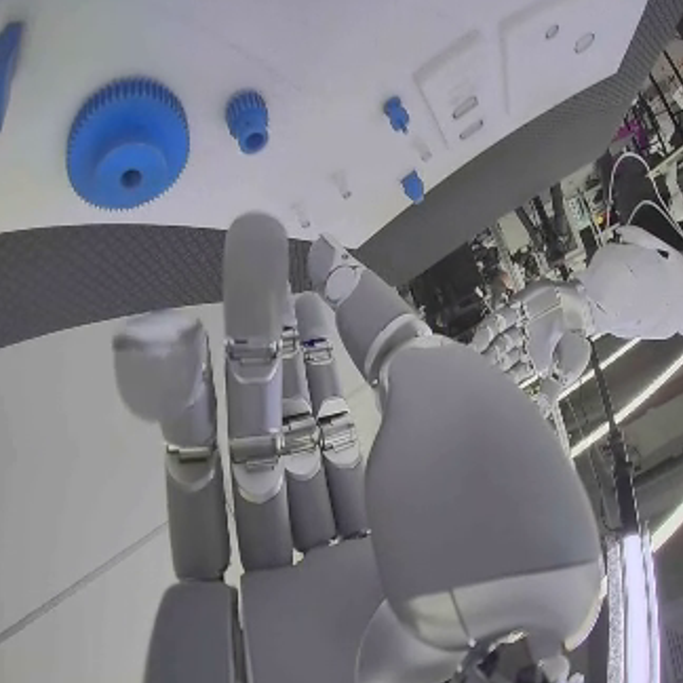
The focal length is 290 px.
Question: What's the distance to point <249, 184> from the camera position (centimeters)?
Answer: 19.6 centimeters

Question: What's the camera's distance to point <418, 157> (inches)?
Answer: 10.1 inches

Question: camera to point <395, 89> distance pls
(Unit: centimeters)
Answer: 16.9 centimeters

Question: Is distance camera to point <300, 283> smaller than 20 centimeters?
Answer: no

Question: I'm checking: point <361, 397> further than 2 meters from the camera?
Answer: no

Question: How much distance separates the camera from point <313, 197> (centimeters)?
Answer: 24.8 centimeters

